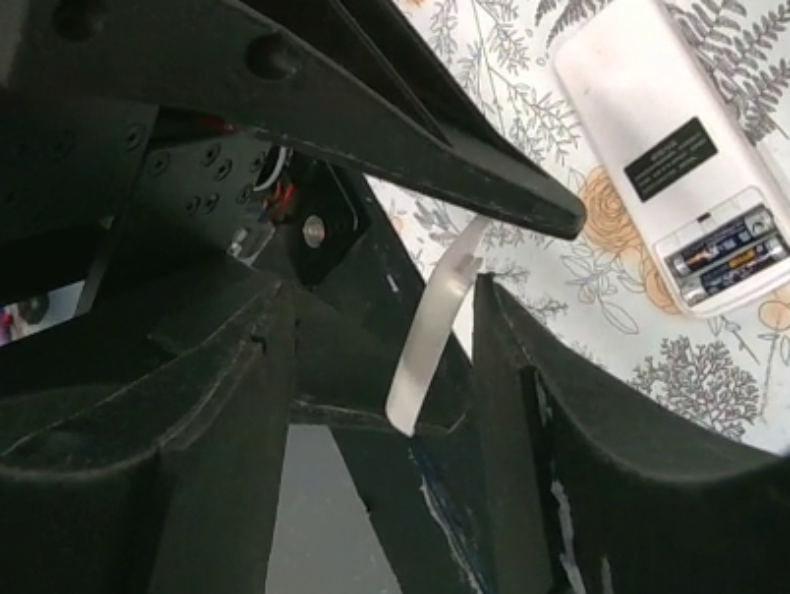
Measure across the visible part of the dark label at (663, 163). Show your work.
Physical size ≈ 3.4 cm
Opposite edges: (633, 185), (706, 134)
Size in pixels = √((706 − 633)² + (185 − 134)²) = 89 px
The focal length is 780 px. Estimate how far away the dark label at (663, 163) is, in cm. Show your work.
Distance from the camera = focal length × physical size / size in pixels = 780 × 3.4 / 89 = 29.8 cm
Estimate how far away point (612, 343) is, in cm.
33.9
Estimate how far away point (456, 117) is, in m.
0.170
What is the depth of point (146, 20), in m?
0.115
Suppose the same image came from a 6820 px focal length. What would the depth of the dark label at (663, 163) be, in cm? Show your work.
Distance from the camera = focal length × physical size / size in pixels = 6820 × 3.4 / 89 = 260.5 cm
